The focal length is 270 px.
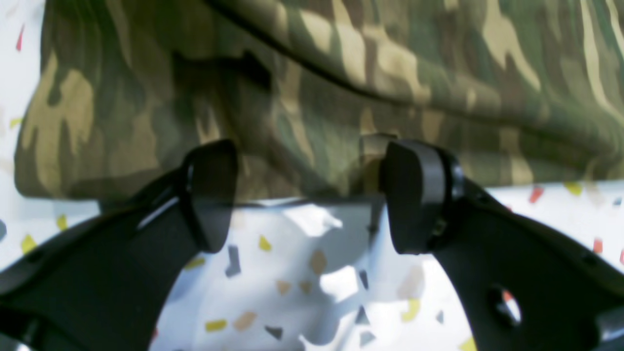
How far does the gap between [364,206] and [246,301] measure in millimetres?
64

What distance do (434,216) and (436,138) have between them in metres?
0.056

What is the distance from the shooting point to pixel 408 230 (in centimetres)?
8.1

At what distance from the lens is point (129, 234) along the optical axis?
62mm

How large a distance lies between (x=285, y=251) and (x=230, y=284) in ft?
0.089

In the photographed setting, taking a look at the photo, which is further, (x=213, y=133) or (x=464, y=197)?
(x=213, y=133)

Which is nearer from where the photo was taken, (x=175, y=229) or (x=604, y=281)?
(x=604, y=281)

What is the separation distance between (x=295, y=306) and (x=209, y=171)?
69mm

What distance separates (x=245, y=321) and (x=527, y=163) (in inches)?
5.68

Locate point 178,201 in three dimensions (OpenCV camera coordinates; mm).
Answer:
(-39, 7, 75)

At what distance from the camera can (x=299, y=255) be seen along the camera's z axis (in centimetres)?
11.4

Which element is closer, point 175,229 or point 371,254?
point 175,229

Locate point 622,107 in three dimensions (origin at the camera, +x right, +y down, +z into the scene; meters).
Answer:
(0.140, -0.032, 0.118)

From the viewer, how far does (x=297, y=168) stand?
112mm

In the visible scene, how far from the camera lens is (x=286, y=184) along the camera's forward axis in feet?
0.371

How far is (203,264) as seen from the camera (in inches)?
4.39

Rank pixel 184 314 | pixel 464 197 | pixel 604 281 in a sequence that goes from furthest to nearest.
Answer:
pixel 184 314, pixel 464 197, pixel 604 281

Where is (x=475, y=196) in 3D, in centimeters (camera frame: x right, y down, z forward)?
(4.3, 0.5, 7.2)

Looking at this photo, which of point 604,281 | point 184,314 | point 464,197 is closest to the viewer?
point 604,281

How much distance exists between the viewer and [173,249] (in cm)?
7.6

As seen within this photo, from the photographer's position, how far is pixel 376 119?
11.8 centimetres

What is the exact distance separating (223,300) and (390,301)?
0.073 meters

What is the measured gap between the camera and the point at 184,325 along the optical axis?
0.366 ft
